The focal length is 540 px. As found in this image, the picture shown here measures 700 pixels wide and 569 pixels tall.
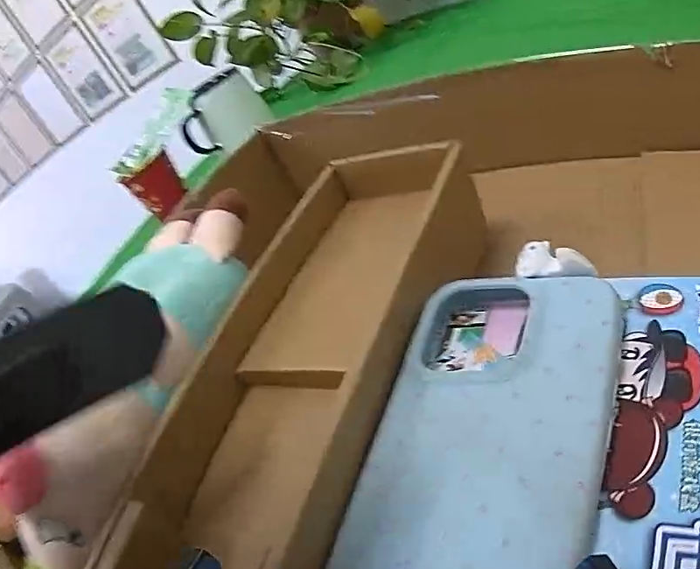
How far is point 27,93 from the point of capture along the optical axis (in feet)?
5.000

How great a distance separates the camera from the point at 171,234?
276mm

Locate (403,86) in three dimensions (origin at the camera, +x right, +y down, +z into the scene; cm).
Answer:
(3.2, -13.3, 34.0)

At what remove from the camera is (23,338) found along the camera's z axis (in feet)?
0.284

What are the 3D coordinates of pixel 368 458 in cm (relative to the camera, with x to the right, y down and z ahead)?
(0.6, 5.5, 16.3)

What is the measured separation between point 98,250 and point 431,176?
6.802ft

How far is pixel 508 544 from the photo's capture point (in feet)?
0.398

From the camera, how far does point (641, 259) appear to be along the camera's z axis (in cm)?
23.0

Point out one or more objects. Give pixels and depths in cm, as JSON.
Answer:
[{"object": "pink plush pig", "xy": [191, 277], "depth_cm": 23.4}, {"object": "cardboard box", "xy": [653, 92], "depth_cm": 26.8}, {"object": "cartoon puzzle box", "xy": [695, 417], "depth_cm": 12.9}, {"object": "light blue phone case", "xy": [478, 486], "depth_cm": 13.7}]

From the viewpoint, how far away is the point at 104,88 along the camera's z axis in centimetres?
142.4

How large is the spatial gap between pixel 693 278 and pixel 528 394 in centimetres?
8.0

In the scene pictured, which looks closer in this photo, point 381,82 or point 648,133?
point 648,133

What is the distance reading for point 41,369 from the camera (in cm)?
8.8

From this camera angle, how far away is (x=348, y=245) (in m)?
0.265

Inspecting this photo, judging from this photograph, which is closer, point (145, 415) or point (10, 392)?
point (10, 392)

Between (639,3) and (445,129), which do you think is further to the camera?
(639,3)

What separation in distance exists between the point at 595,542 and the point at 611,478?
20 mm

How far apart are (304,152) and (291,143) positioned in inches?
0.50
